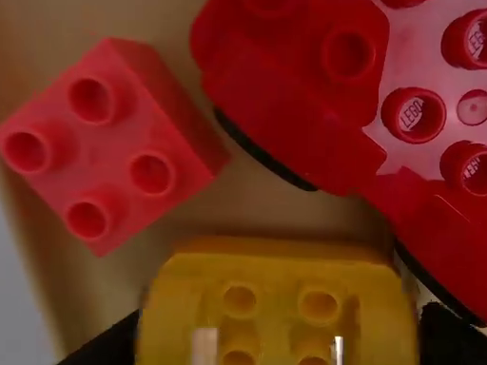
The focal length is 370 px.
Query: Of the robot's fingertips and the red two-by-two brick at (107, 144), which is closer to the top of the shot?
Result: the red two-by-two brick at (107, 144)
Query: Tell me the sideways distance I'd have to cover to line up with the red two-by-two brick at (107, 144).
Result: 1.4 in left
